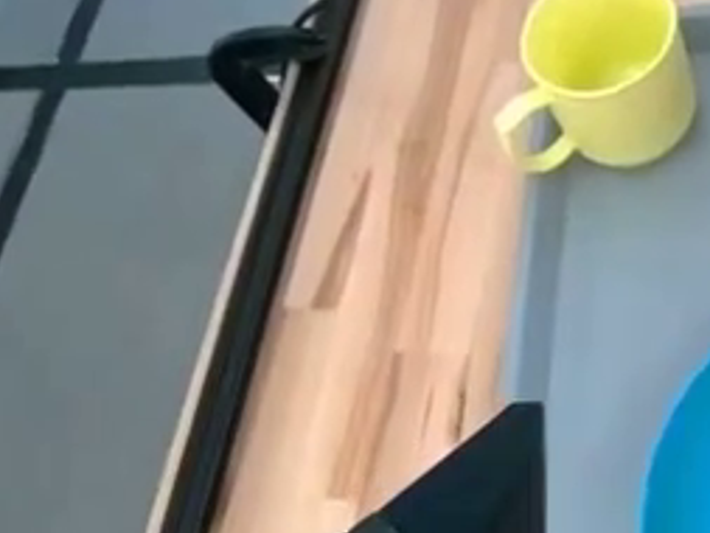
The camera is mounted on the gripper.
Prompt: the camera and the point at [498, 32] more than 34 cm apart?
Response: yes

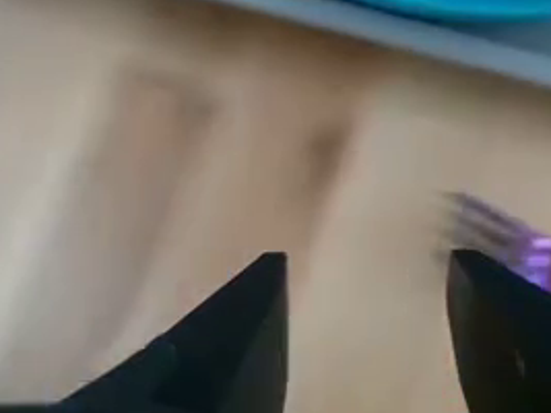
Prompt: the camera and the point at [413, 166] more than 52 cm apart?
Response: no

